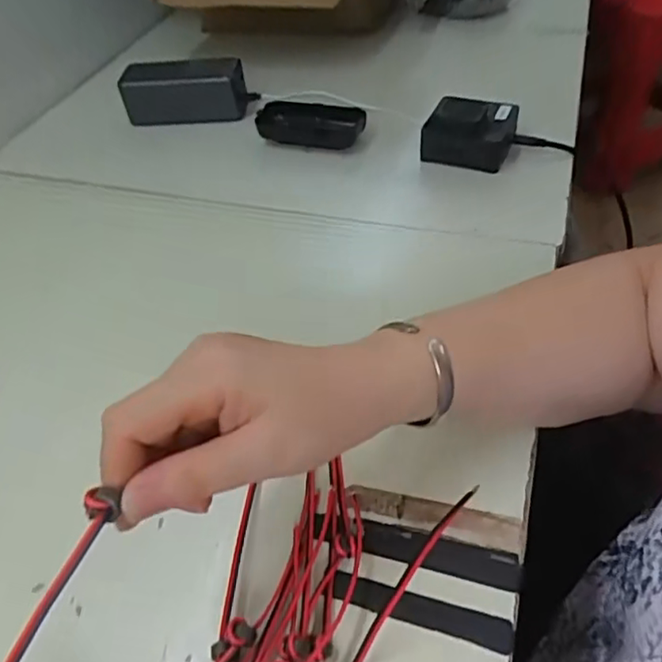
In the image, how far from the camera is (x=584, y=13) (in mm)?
843

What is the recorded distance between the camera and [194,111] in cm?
63.0

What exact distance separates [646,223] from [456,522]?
1.369m

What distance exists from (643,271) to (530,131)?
632 mm

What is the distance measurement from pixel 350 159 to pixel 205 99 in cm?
17.5

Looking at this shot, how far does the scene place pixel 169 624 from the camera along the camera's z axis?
0.306 metres

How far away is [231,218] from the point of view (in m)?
0.528

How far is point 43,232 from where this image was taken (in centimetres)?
58.7

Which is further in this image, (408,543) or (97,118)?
(97,118)

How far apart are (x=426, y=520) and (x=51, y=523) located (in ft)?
0.711

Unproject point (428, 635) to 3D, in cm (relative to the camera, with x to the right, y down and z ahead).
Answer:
(4.8, 15.1, 29.2)

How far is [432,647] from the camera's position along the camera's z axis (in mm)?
290

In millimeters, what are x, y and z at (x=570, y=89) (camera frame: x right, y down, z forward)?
(363, -367, 894)

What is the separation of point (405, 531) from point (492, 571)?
0.049 m

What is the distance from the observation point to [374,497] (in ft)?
1.126

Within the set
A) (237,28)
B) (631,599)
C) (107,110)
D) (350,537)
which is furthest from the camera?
(237,28)

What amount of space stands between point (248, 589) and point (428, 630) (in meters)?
0.097

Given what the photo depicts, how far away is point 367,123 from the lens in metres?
0.581

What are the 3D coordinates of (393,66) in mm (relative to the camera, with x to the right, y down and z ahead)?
(76, -317, 708)

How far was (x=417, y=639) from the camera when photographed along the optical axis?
0.292m

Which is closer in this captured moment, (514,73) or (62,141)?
(62,141)

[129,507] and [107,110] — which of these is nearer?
[129,507]

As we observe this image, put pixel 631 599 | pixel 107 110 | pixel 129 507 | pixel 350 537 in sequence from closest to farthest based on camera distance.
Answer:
pixel 129 507, pixel 631 599, pixel 350 537, pixel 107 110
